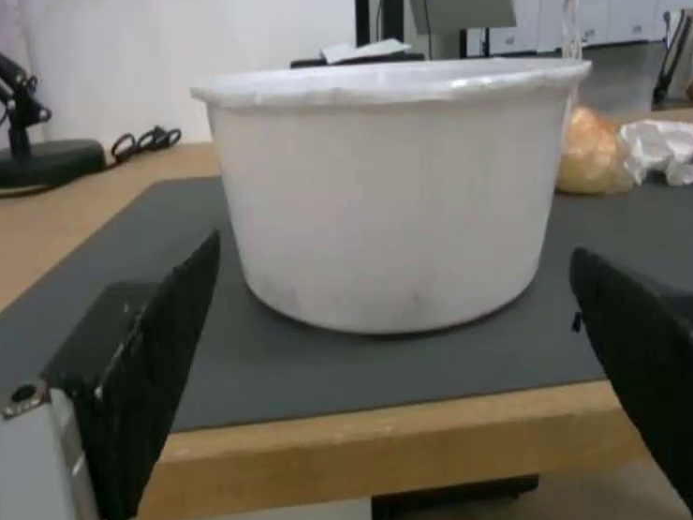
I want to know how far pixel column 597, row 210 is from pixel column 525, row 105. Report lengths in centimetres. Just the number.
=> 21.7
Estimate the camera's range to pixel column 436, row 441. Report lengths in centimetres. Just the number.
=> 18.4
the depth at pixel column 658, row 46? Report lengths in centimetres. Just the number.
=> 287.2
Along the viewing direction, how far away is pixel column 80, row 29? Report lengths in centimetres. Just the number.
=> 76.5
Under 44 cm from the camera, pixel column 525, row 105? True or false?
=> true
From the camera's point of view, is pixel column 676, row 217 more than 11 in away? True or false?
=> true
